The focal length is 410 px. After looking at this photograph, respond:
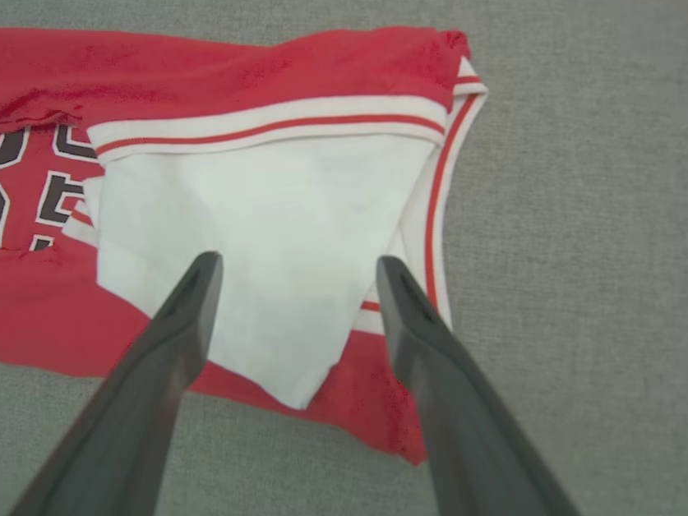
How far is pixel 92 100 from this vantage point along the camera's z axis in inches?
6.85

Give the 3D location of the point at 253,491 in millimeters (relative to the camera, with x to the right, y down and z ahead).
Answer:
(-40, 104, 178)

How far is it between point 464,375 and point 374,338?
0.09 metres

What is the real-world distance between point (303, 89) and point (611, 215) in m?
0.14

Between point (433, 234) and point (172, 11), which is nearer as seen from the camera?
point (433, 234)

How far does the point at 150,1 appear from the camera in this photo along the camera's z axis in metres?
0.20

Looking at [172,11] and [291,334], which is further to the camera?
[172,11]

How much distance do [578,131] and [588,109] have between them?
0.01m

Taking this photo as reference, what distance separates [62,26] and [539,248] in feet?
0.88

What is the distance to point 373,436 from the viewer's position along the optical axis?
16.5cm

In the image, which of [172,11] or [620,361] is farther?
[172,11]

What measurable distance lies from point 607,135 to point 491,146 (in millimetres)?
53

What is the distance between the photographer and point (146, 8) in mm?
200

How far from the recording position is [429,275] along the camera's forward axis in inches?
6.86

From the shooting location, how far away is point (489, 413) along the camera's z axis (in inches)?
2.75

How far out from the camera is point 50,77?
0.18 metres

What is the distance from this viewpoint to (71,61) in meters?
0.18

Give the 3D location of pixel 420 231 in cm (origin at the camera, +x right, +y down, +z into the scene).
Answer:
(3.2, -1.2, 17.5)

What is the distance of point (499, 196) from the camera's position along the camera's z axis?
0.18 metres

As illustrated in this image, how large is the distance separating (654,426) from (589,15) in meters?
0.19

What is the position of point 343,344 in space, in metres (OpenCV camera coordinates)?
(-0.001, 0.035, 0.165)
